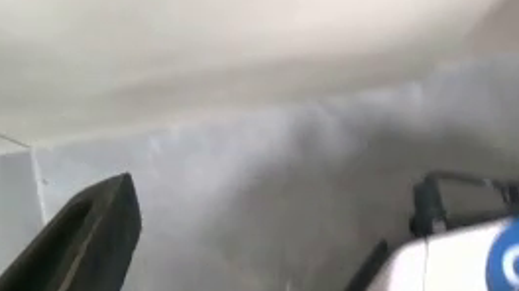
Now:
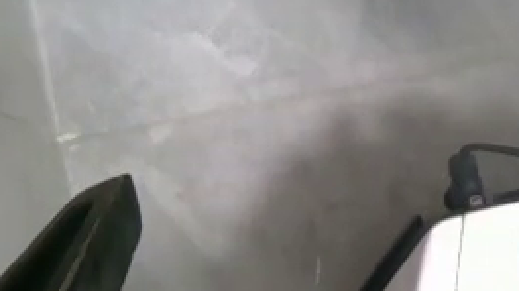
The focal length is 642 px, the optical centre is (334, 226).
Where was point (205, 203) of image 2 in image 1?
out of view
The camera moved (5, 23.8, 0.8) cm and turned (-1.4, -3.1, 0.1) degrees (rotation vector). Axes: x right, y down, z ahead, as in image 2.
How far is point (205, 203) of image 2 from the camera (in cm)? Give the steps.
In image 1: out of view, so can't triangulate
Depth ≈ 75.4 cm
